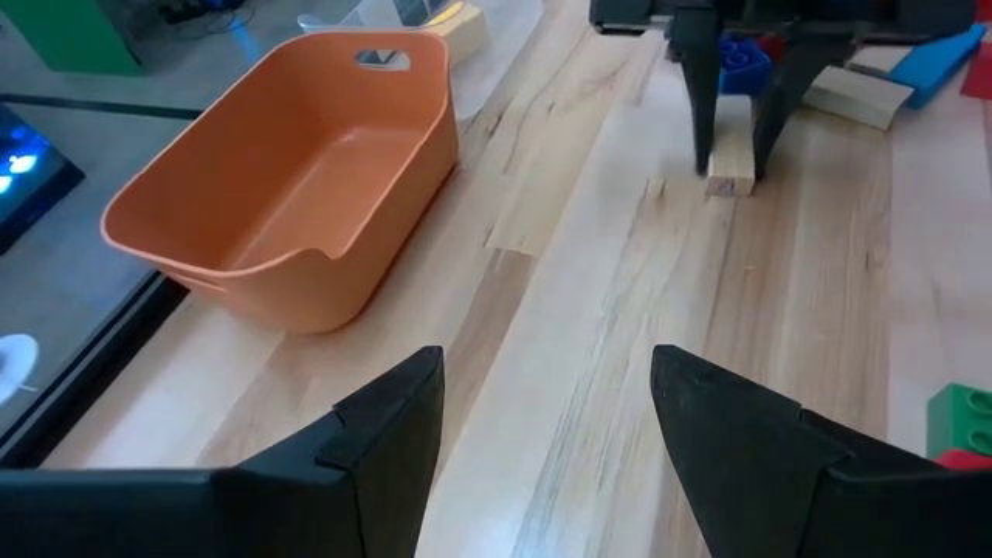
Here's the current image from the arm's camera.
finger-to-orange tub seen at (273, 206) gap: 12.6 inches
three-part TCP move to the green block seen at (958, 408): Right: 6.5 inches; down: 2.2 inches; forward: 2.6 inches
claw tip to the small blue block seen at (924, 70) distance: 13.8 inches
